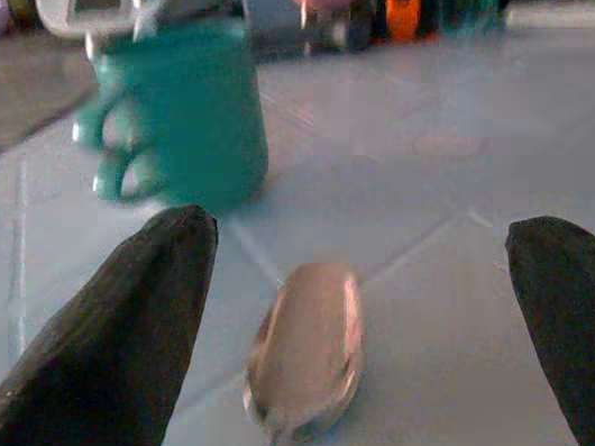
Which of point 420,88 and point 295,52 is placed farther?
point 295,52

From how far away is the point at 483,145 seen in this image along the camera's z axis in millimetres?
281

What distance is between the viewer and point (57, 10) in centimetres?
76.5

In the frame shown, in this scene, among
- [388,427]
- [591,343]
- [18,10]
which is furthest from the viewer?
[18,10]

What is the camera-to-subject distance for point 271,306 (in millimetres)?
187

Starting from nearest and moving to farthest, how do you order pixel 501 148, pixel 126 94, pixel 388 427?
pixel 388 427
pixel 126 94
pixel 501 148

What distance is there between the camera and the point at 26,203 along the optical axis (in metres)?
0.298

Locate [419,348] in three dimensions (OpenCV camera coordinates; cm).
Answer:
(4.2, 4.3, 15.9)

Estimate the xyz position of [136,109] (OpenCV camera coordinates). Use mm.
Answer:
(-72, -51, 204)

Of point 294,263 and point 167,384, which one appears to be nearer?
point 167,384

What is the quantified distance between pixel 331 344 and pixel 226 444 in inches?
1.71

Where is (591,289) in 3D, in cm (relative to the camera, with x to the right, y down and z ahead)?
(4.7, 1.1, 7.1)

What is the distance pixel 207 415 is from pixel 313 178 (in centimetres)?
15.7

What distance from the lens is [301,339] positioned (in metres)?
0.153

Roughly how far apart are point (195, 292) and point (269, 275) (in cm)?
11.5

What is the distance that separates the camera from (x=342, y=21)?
1.612 ft

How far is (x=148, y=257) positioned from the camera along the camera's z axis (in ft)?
0.247

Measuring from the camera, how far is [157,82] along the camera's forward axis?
0.196 m

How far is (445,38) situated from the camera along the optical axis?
515mm

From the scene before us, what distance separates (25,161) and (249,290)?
0.884ft

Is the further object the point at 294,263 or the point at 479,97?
the point at 479,97

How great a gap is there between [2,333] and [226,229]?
0.344ft

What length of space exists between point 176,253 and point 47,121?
1.464 ft
